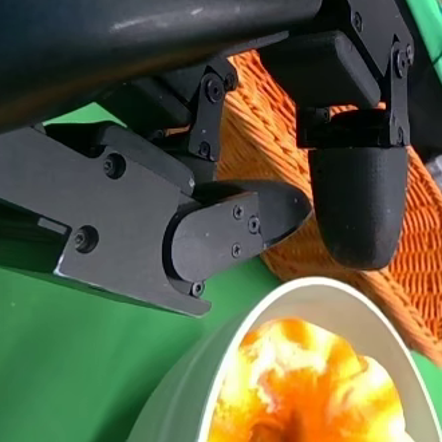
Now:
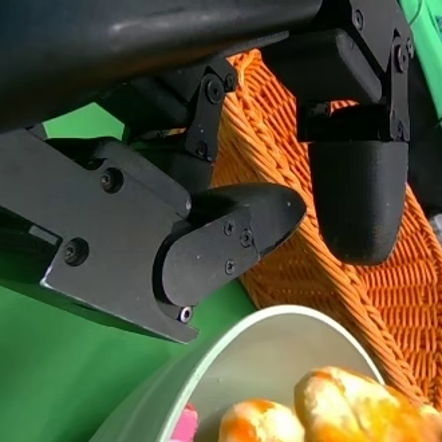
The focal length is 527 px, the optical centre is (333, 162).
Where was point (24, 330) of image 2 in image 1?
[62, 316]
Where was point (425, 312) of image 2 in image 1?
[430, 257]
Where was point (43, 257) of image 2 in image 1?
on the gripper
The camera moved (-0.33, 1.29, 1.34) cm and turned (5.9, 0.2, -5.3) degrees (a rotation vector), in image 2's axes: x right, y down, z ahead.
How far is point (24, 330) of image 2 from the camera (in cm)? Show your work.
In image 1: (62, 316)
Lens distortion: too large to triangulate
Depth by eye: about 21.8 cm
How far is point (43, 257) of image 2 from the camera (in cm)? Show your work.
In image 1: it moves with the camera, so can't triangulate
Depth by eye: about 8.8 cm
